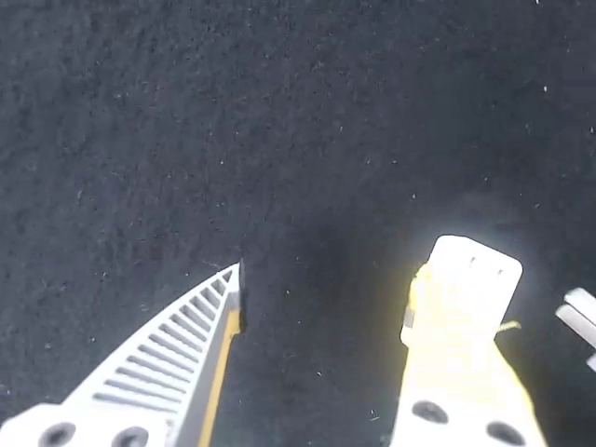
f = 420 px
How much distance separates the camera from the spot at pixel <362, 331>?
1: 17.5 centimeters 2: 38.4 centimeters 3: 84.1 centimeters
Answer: 1
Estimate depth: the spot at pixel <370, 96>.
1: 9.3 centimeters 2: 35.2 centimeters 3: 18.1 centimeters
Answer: 3
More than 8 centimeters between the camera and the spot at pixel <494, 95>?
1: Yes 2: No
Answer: 1
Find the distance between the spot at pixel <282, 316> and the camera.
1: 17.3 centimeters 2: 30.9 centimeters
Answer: 1
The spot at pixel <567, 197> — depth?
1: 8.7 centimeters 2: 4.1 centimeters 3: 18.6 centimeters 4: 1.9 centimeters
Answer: 3
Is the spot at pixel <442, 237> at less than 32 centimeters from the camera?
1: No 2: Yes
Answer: 2
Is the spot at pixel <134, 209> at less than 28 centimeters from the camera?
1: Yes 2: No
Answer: 1
